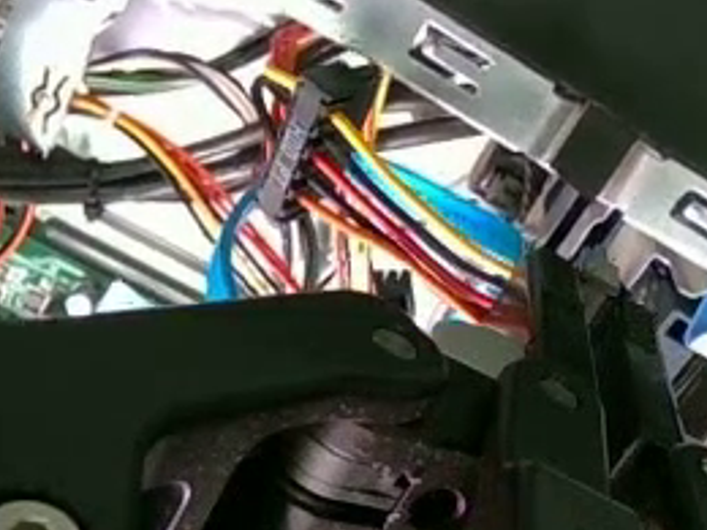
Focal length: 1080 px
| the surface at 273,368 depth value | 4.0 in |
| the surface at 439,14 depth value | 6.2 in |
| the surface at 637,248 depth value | 8.0 in |
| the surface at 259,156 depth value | 11.1 in |
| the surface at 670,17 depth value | 6.0 in |
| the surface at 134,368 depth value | 3.6 in |
